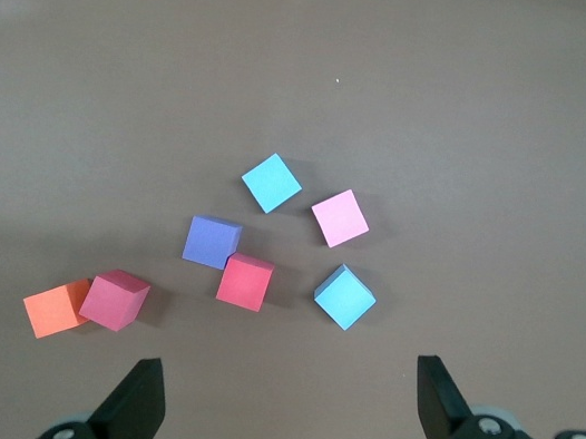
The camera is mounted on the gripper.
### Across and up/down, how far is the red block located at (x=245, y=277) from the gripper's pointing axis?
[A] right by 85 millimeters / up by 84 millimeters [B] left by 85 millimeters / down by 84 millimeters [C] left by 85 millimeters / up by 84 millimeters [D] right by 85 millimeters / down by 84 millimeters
B

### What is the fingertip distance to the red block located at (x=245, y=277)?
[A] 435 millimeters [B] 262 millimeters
A

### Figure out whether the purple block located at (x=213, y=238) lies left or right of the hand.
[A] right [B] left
B

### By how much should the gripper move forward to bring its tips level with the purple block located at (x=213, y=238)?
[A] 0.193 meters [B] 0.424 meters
B

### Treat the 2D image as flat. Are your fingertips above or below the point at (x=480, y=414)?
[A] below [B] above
B

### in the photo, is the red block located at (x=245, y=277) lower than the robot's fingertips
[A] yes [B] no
B

